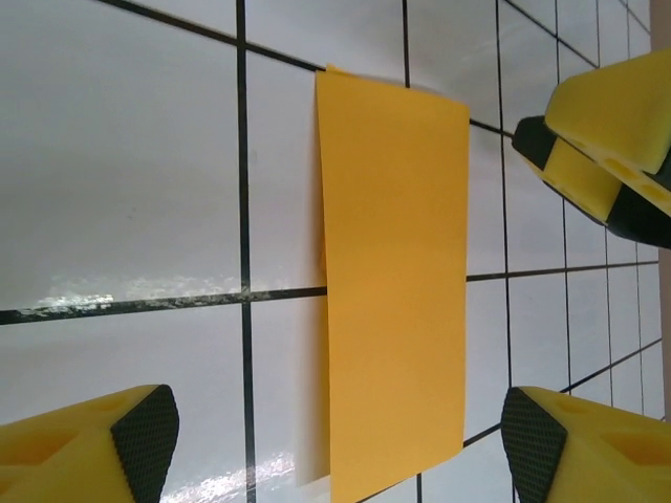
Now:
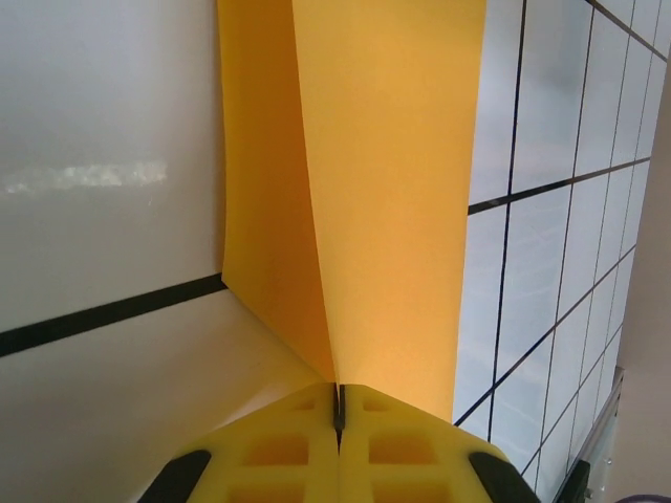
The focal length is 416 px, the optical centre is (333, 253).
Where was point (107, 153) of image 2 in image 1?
[308, 231]
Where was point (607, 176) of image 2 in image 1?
[605, 271]
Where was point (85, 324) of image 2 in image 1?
[294, 297]
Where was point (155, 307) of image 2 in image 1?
[317, 296]
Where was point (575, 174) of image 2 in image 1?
[567, 266]
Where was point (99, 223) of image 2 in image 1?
[302, 257]
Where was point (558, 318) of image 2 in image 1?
[572, 381]
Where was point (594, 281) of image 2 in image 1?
[611, 360]
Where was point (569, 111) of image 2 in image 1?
[553, 221]
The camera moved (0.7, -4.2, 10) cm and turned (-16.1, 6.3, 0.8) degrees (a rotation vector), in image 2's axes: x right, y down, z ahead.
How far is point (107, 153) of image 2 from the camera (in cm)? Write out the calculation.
Same point in image 1: (308, 231)
Lens distortion: small
Corrected for the turn = (308, 231) rotated by (16.1, -6.3, -0.8) degrees = (257, 108)
Disparity in x = 257 - 107 = 150 px
Pixels from centre = 257 - 333 = -76 px
Depth = (focal length * move right - pixels from centre * move ahead) / disparity = (416 * 0.7 - (-76) * 10) / 150 = (291.2 - (-760)) / 150 = 1051.2 / 150 = 7.0 cm
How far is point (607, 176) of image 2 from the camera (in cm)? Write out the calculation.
Same point in image 1: (605, 271)
Lens distortion: small
Corrected for the turn = (605, 271) rotated by (16.1, -6.3, -0.8) degrees = (550, 151)
Disparity in x = 550 - 607 = -57 px
Pixels from centre = 550 - 333 = 217 px
Depth = (focal length * move right - pixels from centre * move ahead) / disparity = (416 * 0.7 - 217 * 10) / (-57) = (291.2 - 2170) / (-57) = -1878.8 / (-57) = 33.0 cm
